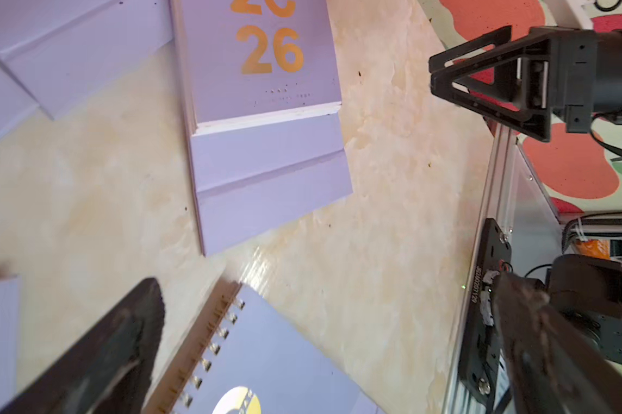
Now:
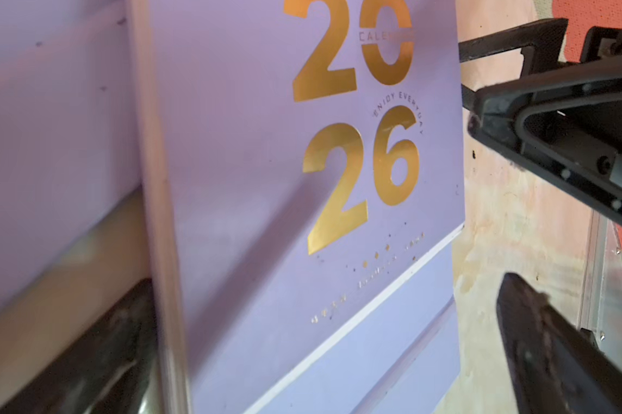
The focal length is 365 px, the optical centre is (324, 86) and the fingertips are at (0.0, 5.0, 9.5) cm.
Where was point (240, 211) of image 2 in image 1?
[208, 48]
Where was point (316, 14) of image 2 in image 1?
out of view
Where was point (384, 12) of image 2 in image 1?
out of view
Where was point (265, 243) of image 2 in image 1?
[219, 63]
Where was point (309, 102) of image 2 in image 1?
[237, 13]
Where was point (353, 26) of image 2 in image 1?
out of view
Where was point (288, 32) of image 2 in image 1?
out of view
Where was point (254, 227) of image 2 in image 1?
[214, 55]
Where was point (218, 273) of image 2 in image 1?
[203, 66]
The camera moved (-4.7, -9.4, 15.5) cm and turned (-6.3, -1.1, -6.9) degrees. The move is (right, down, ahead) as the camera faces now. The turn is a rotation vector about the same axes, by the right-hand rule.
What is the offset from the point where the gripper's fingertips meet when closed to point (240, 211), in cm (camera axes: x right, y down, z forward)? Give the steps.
Same point in image 1: (208, 48)
Lens distortion: small
Without the rotation = (208, 48) rotated by (6.3, 1.1, 6.9) degrees = (221, -6)
Shift in y = -6 - 211 = -217 px
Pixels from centre = -6 - 86 = -92 px
Depth = (focal length * move down - pixels from centre * move ahead) / shift = (365 * (-9.4) - (-92) * 15.5) / (-217) = (-3431 - (-1426)) / (-217) = -2005 / (-217) = 9.2 cm
Right of the camera ~ -2.1 cm
Down from the camera ~ 3.0 cm
Offset = (right, down, depth) - fingertips = (-2.1, 3.0, 9.2) - (0.0, 5.0, 9.5) = (-2.1, -2.0, -0.3) cm
Would the fingertips close on that exact spot? no
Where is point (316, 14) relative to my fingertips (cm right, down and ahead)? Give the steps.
Same point in image 1: out of view, so can't triangulate
Estimated depth ~ 11.7 cm
Right of the camera = (x - centre x) * depth / focal length = (316 - 324) * 11.7 / 365 = -0.3 cm
Down from the camera = (y - centre y) * depth / focal length = (14 - 86) * 11.7 / 365 = -2.3 cm
Offset = (right, down, depth) - fingertips = (-0.3, -2.3, 11.7) - (0.0, 5.0, 9.5) = (-0.3, -7.3, 2.2) cm
Would the fingertips close on that exact spot? no
